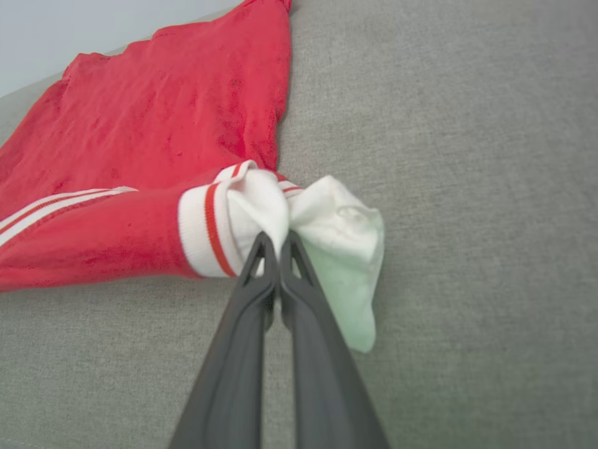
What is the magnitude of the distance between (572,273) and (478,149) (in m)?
0.07

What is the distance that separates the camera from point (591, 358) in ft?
0.38

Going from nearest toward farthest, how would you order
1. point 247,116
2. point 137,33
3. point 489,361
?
point 489,361 < point 247,116 < point 137,33

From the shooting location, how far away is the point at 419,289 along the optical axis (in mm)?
145

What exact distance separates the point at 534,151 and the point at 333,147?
105 mm

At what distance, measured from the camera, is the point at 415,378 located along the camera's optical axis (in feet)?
0.43

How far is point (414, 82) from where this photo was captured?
7.95 inches

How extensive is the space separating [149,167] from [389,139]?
0.552 feet

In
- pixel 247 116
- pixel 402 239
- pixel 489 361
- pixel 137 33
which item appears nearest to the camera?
pixel 489 361

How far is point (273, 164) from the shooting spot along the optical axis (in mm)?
190

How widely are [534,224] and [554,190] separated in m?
0.02

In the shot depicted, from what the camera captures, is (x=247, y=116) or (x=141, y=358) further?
(x=247, y=116)

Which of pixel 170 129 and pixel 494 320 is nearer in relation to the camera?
pixel 494 320

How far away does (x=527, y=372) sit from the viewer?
0.396 feet

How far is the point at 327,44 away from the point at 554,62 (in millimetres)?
152

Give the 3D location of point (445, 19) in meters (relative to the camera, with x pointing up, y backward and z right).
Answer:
(0.156, -0.232, 0.111)

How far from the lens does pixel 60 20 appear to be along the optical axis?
0.55 m

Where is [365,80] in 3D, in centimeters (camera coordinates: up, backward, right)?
(9.9, -21.2, 4.5)

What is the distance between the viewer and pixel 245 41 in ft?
0.90

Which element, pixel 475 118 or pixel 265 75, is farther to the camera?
pixel 265 75

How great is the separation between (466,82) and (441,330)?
5.98 inches

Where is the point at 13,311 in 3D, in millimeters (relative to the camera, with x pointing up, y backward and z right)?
(-62, -193, -202)

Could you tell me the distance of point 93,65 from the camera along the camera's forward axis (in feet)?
1.16
